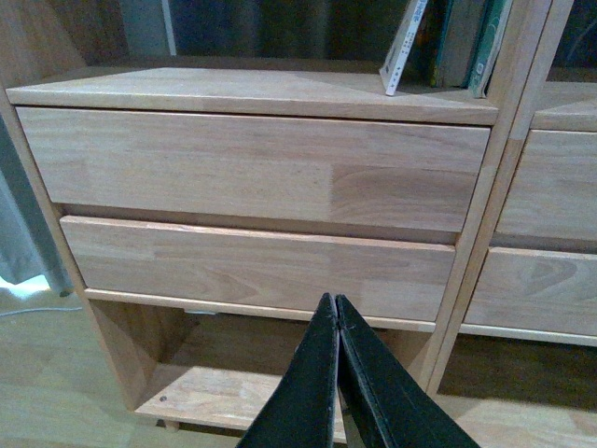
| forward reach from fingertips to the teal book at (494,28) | 36cm. |
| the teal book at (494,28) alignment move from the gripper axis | Right by 20cm, up by 6cm. |
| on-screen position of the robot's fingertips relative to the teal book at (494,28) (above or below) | Below. |
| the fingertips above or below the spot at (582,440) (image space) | Above. |
